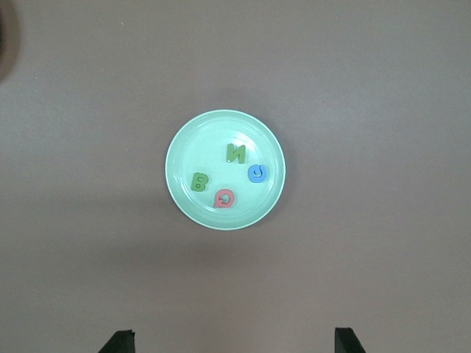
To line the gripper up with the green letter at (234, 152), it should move 2 cm to the left and 11 cm up.
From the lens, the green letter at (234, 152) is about 58 cm away.
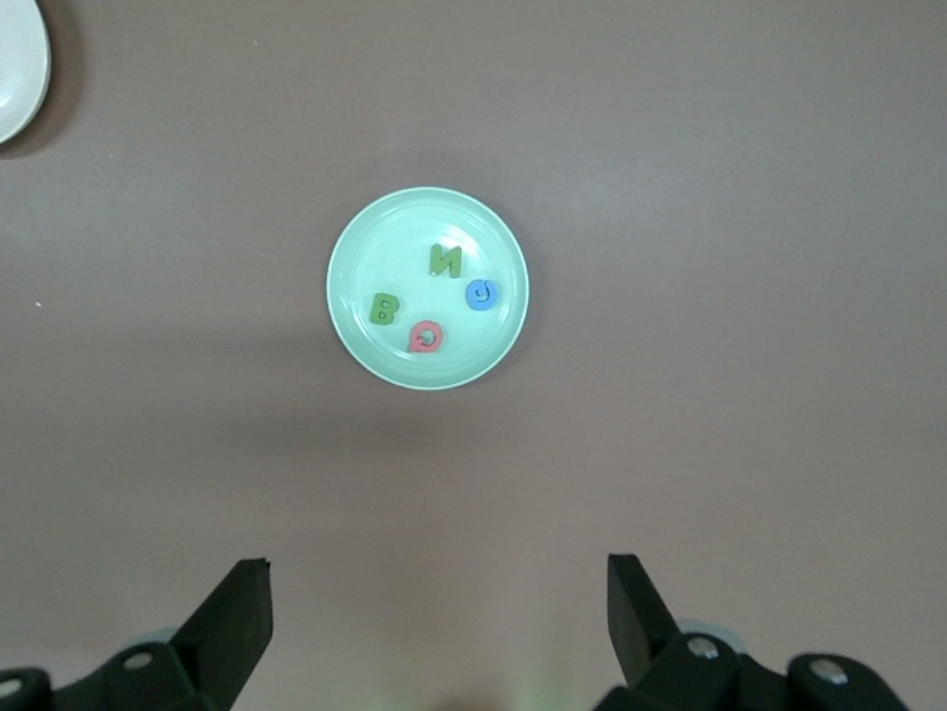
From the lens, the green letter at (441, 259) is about 58 cm away.
